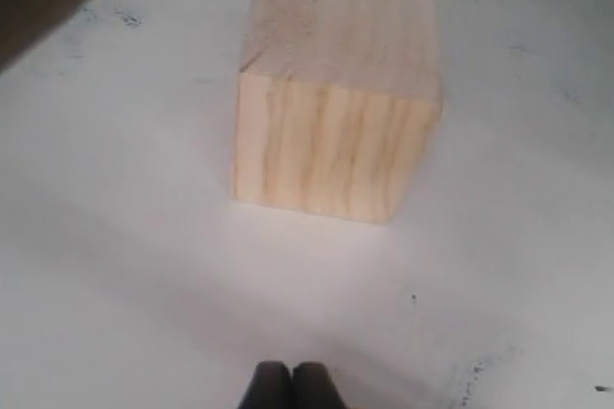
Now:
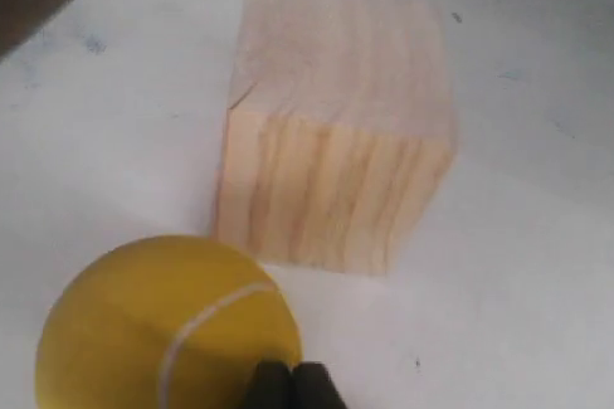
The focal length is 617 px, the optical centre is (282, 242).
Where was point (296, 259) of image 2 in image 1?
[307, 208]
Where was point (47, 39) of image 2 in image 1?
[88, 16]
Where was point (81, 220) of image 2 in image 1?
[119, 175]
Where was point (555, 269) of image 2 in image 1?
[548, 219]
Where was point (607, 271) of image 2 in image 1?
[598, 221]
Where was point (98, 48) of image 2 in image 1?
[135, 23]
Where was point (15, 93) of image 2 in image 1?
[62, 65]
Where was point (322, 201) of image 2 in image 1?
[325, 155]
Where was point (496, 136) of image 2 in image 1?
[501, 98]
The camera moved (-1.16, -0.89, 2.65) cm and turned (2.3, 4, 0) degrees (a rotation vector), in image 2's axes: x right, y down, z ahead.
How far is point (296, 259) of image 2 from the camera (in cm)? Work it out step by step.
Same point in image 1: (307, 208)
Lens distortion: small
Without the rotation = (307, 208) rotated by (-2.3, -4, 0) degrees = (264, 233)
Shift in x = 264 - 296 = -32 px
Pixels from centre = 264 - 282 = -18 px
Depth = (focal length * move right - pixels from centre * move ahead) / shift = (617 * (-1.16) - (-18) * 2.65) / (-32) = (-715.72 - (-47.7)) / (-32) = -668.02 / (-32) = 20.9 cm
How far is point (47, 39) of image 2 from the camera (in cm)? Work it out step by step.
Same point in image 1: (88, 16)
Lens distortion: small
Without the rotation = (88, 16) rotated by (-2.3, -4, 0) degrees = (43, 39)
Shift in x = 43 - 47 = -4 px, too small to triangulate
Depth by eye ≈ 25.8 cm
